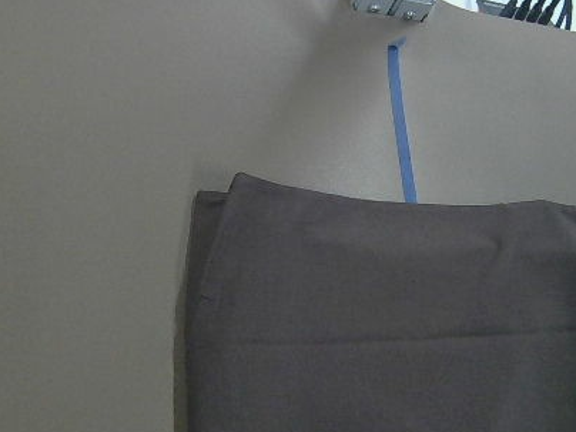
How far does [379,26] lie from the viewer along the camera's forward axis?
0.55 meters

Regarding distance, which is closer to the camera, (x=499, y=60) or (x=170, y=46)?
(x=170, y=46)

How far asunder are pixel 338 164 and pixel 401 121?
71 mm

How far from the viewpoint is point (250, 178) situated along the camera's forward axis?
0.45 m

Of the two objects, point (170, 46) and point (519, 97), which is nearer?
point (170, 46)

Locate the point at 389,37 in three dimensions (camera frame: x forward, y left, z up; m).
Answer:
(0.551, -0.085, 0.149)

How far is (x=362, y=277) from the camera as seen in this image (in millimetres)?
448

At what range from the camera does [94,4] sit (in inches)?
19.03

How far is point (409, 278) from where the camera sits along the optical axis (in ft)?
1.50

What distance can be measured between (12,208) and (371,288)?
9.12 inches

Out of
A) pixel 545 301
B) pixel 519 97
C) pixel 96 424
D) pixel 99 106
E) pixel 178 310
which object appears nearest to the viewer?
pixel 96 424

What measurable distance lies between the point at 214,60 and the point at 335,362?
0.776 ft

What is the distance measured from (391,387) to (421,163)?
17.6cm

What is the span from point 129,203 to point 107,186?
0.058 feet

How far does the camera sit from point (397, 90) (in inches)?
20.83

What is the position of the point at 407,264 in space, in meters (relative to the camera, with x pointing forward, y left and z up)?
(0.463, -0.084, -0.034)

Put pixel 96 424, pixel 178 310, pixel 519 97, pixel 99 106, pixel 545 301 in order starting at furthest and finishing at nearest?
pixel 519 97 > pixel 545 301 > pixel 99 106 > pixel 178 310 > pixel 96 424

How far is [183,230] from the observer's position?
0.43 meters

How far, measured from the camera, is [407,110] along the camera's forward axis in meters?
0.52

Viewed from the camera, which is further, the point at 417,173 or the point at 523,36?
the point at 523,36

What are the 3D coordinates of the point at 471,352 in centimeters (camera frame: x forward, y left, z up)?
(44.6, -12.5, -9.3)

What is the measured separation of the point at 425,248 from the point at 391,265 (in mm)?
32

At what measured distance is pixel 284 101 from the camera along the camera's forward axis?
0.49m
